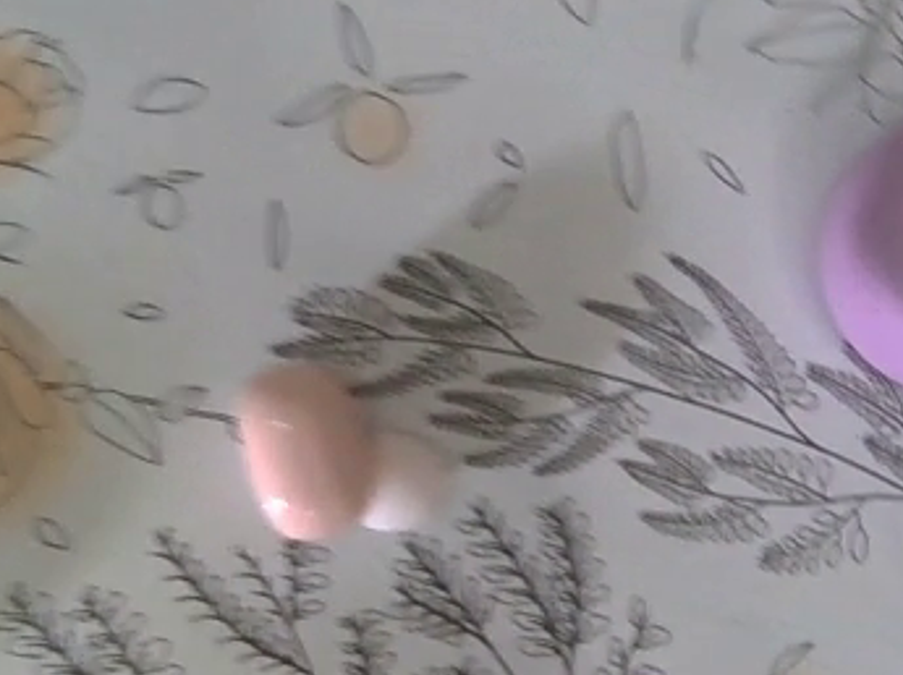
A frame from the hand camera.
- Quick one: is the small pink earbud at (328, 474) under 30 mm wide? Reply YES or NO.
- YES
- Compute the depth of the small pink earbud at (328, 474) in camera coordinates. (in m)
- approximately 0.133 m
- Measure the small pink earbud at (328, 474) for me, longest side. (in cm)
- approximately 2.7 cm
